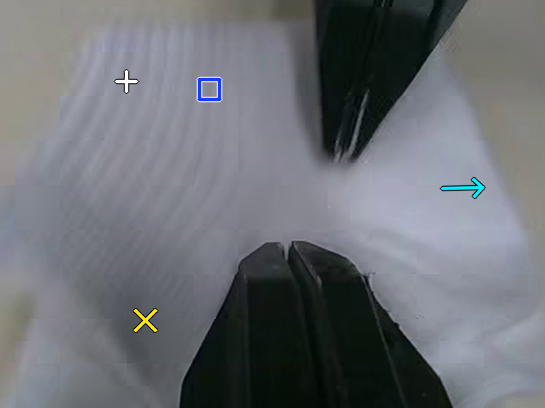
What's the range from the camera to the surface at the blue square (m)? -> 0.126
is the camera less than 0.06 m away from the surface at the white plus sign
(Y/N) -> N
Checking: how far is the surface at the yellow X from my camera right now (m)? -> 0.089
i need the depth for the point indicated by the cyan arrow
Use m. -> 0.122
